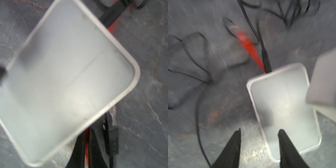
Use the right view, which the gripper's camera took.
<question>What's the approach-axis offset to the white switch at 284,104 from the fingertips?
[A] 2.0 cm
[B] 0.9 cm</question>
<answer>A</answer>
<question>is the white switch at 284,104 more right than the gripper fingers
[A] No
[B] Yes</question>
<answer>B</answer>
